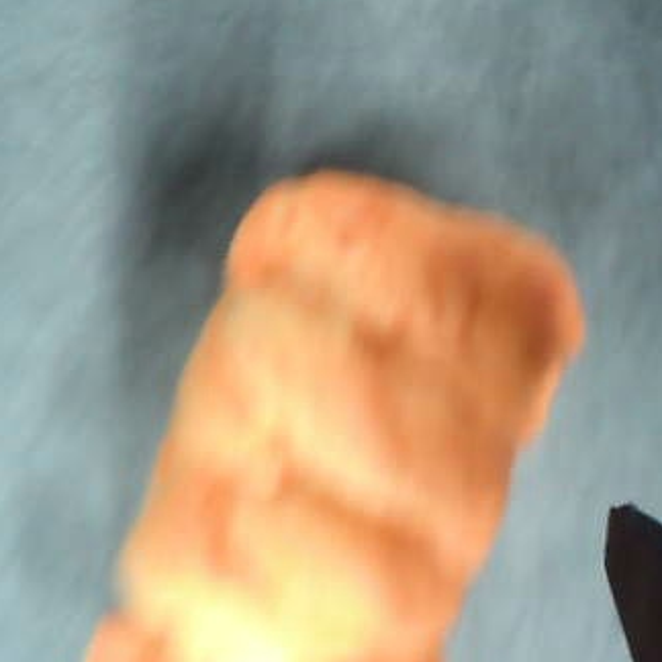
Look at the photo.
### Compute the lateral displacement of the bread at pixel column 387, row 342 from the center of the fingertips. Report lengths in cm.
Right 1.6 cm.

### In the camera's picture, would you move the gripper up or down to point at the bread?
Up.

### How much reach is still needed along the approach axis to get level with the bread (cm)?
About 1.1 cm.

